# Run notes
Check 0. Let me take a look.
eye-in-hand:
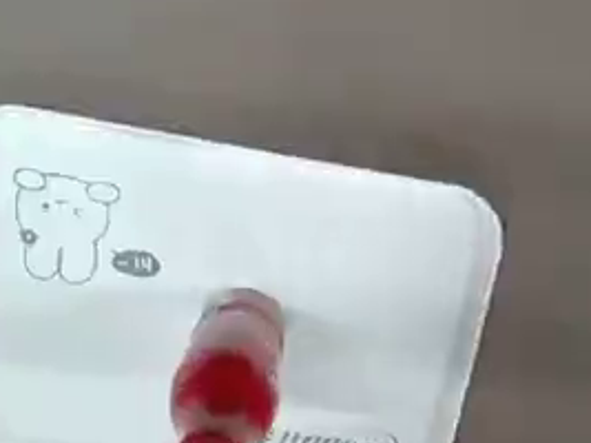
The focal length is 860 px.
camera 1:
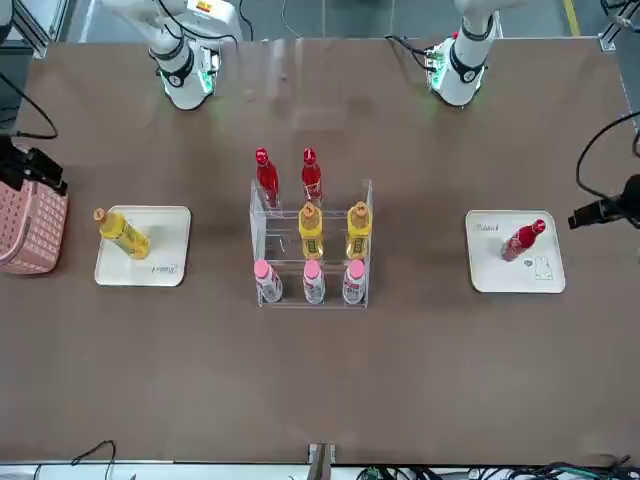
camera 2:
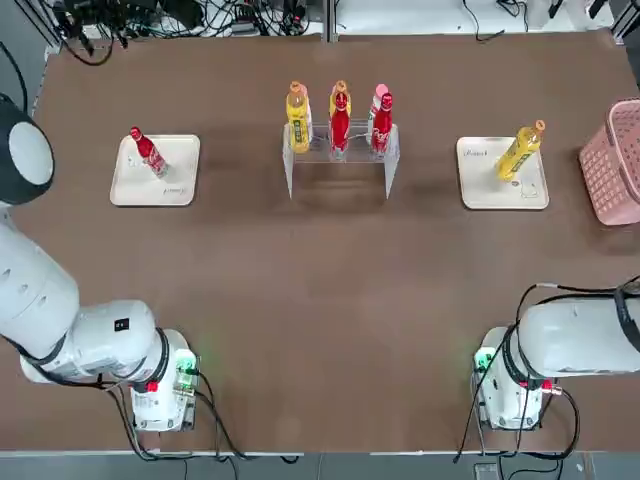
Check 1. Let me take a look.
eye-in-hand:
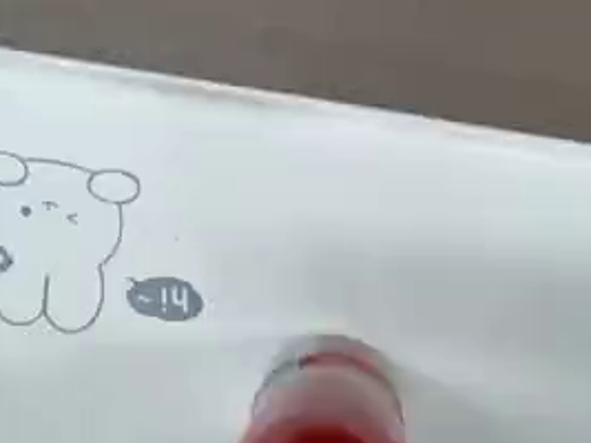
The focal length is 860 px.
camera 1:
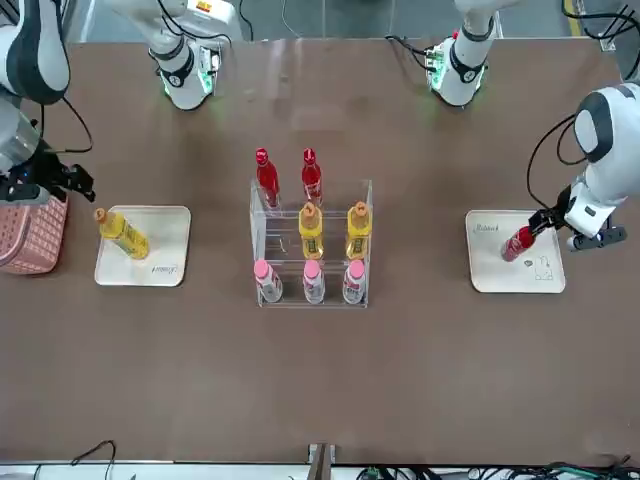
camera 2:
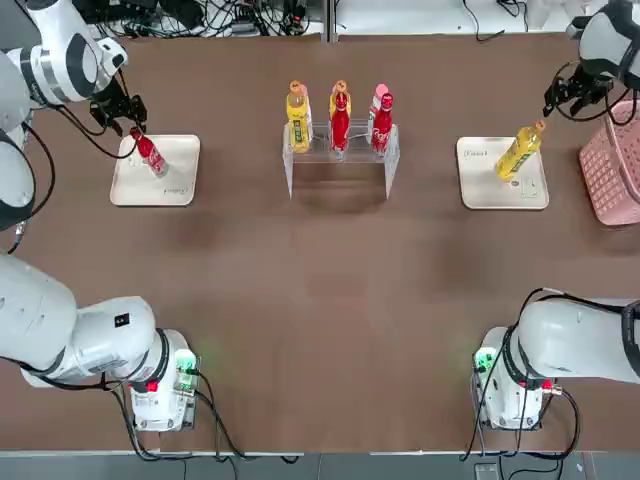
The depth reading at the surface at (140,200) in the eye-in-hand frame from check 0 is 0.495m.
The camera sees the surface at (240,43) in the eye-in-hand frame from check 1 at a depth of 0.313m.
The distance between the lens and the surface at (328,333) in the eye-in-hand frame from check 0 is 0.507m.
